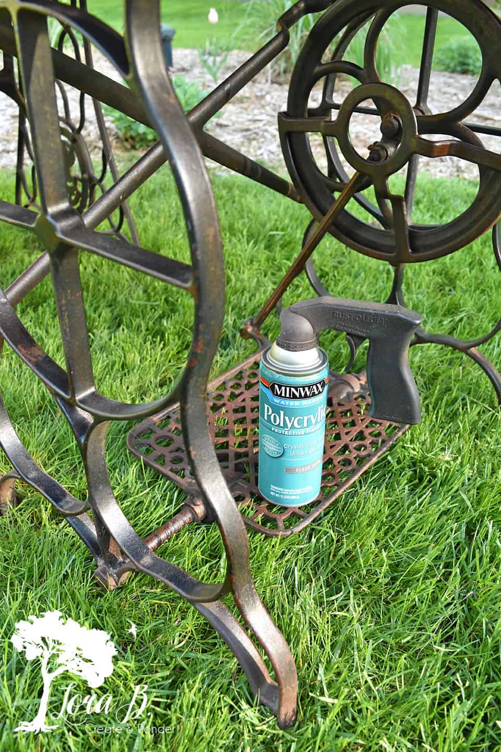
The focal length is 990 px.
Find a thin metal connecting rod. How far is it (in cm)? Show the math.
Position in the image: (305, 254)
Opposite edges: (245, 338), (360, 175)
Size in pixels = sqrt((360 - 245)^2 + (338 - 175)^2) = 199 px
True size: about 21.9 cm
Distance from the camera = focal length * true size / size in pixels = 990 * 21.9 / 199 = 108.9 cm
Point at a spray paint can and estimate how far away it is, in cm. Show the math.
Position in the image: (292, 423)
Opposite edges: (287, 506), (295, 353)
Size in pixels = sqrt((295 - 287)^2 + (506 - 353)^2) = 153 px
True size: about 15.1 cm
Distance from the camera = focal length * true size / size in pixels = 990 * 15.1 / 153 = 97.7 cm
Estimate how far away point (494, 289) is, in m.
1.47
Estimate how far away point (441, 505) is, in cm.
102.3
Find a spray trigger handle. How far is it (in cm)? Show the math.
Position in the image: (381, 347)
Opposite edges: (305, 300), (419, 401)
Size in pixels = sqrt((419 - 305)^2 + (401 - 300)^2) = 152 px
True size: about 14.8 cm
Distance from the camera = focal length * true size / size in pixels = 990 * 14.8 / 152 = 96.4 cm
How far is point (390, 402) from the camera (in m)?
1.03
